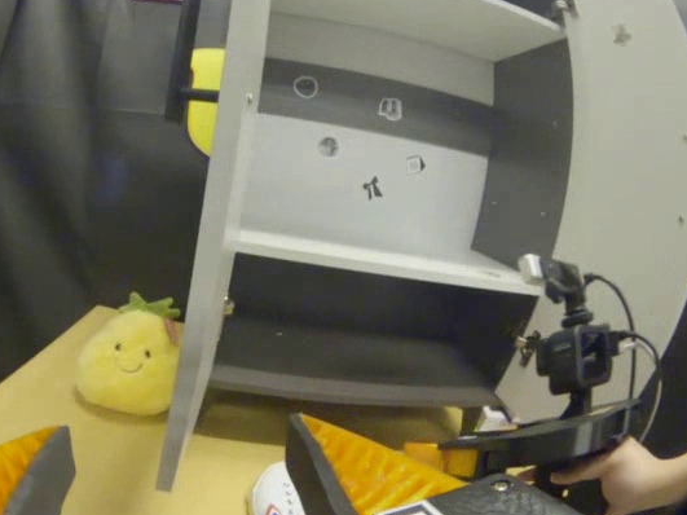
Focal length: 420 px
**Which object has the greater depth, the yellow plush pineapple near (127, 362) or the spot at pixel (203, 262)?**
The yellow plush pineapple near (127, 362).

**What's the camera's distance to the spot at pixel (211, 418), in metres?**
0.58 m.

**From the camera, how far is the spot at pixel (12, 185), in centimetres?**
69 cm.

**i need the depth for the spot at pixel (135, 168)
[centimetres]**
77 cm.

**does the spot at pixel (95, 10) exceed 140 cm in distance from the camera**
Nope.

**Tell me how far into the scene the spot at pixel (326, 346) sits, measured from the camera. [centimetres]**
68 cm.

